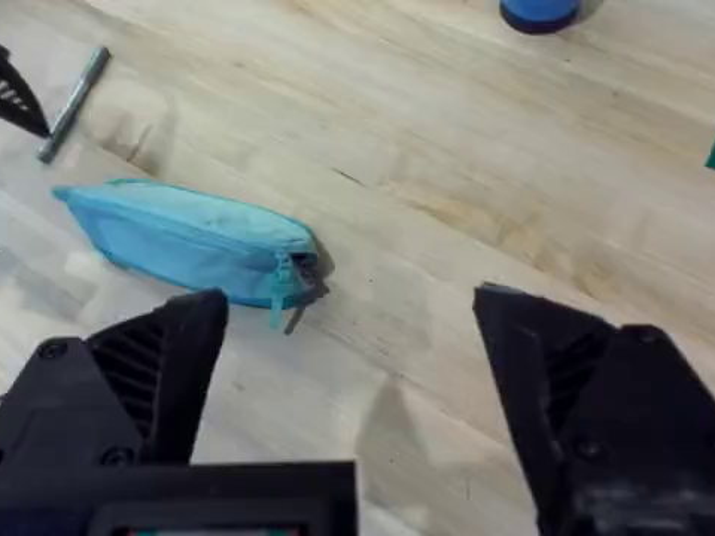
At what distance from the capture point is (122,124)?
1.839 ft

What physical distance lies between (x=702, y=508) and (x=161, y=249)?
0.411 m

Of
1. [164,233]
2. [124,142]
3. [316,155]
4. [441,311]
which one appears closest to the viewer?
[164,233]

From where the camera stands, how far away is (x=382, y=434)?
43.7 cm

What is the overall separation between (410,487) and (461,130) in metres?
0.309

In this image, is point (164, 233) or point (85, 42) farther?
point (85, 42)

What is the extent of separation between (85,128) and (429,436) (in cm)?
46.3

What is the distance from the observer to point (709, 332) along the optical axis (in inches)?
16.47

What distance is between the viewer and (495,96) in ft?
1.647

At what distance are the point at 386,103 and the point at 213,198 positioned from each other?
18.7cm

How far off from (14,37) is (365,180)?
1.520ft

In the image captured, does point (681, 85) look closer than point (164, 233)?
No

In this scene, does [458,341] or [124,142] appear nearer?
[458,341]

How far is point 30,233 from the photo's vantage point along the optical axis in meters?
0.541

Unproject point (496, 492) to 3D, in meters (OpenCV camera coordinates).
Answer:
(0.104, 0.168, 0.412)

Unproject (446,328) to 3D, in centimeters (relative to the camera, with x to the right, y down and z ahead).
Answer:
(7.3, 5.0, 45.1)

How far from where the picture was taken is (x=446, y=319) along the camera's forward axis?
45.3 centimetres

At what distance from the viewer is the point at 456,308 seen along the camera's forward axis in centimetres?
45.4

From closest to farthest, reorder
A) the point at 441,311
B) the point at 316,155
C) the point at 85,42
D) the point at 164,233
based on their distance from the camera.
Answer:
the point at 164,233 → the point at 441,311 → the point at 316,155 → the point at 85,42

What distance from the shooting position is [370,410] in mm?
442

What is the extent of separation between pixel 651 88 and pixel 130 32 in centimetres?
53.2

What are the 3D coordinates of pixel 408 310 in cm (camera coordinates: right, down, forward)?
(4.3, 3.6, 46.0)

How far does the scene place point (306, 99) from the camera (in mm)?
534
